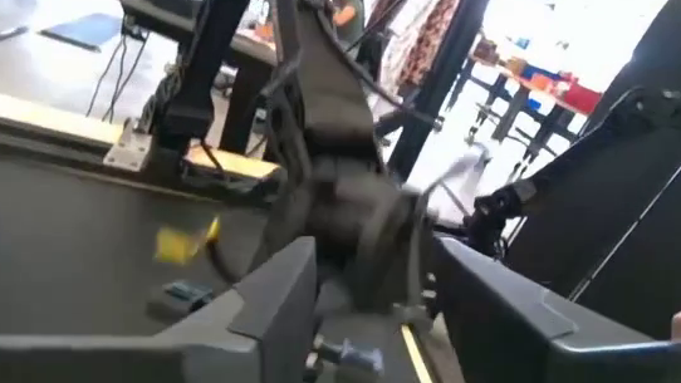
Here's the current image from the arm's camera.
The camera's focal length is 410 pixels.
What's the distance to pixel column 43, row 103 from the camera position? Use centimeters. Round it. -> 227 centimeters
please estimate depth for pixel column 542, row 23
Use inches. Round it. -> 171 inches
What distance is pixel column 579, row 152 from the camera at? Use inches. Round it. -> 28 inches
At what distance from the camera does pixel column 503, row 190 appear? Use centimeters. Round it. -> 77 centimeters
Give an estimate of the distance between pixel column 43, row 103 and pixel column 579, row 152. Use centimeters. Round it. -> 266 centimeters
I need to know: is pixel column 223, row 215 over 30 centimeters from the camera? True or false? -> True
